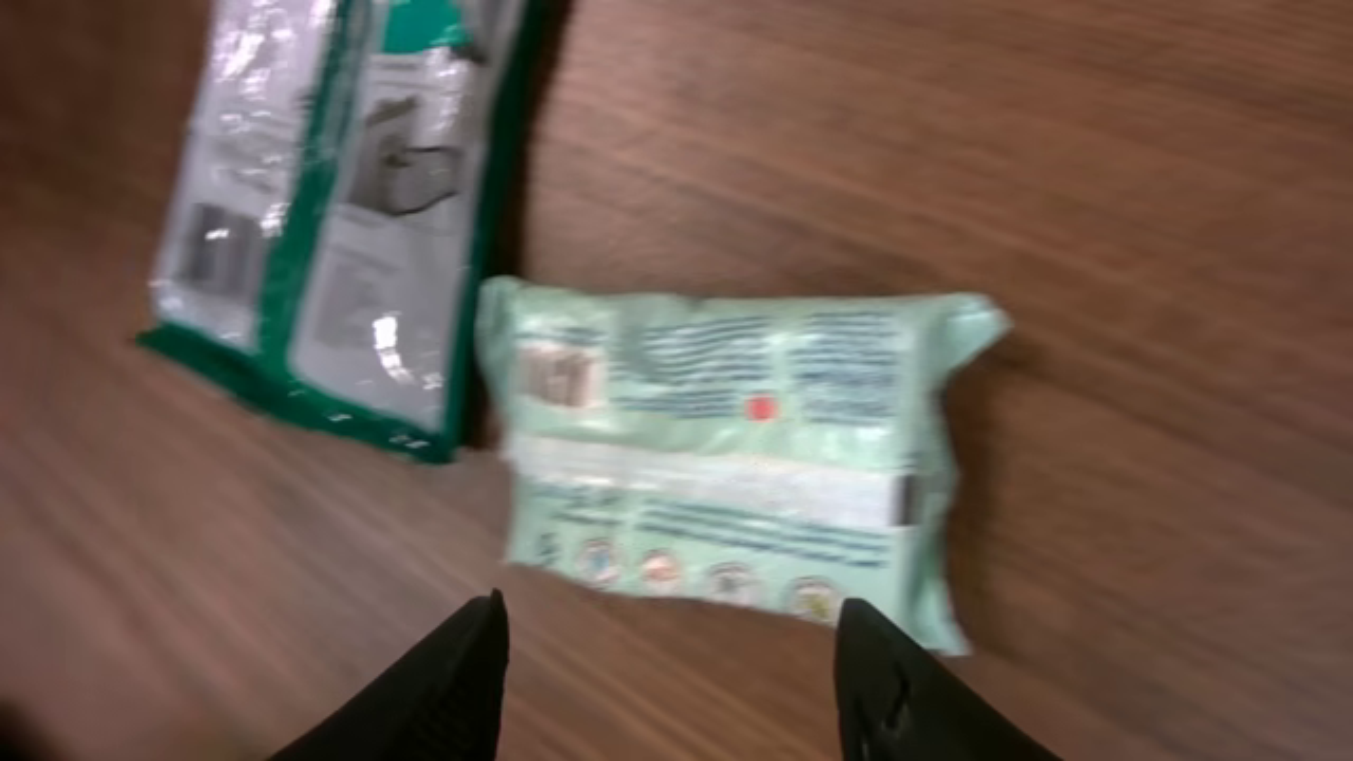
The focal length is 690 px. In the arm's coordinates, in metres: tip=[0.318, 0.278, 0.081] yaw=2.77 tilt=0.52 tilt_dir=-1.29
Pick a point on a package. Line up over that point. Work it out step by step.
Package: at (726, 444)
Going straight down, the gripper lands at: (764, 524)
Gap right in the image ≈ -0.009 m
Gap up in the image ≈ 0.018 m
Image right, in the arm's axes = (cos(yaw), sin(yaw)) = (cos(2.77), sin(2.77)) = (-0.932, 0.363)
Image up, in the arm's axes = (-sin(yaw), cos(yaw)) = (-0.363, -0.932)
Move = gap right × image right + gap up × image up = -0.009 × (-0.932, 0.363) + 0.018 × (-0.363, -0.932) = (0.002, -0.020) m
Goal = tip + move = (0.318, 0.278) + (0.002, -0.020) = (0.320, 0.258) m
Length of the move = √(0.002² + (-0.020)²) = 0.02010 m
Lined up to begin with (within 0.02 m)? 0.02010 ≥ 0.02, so no
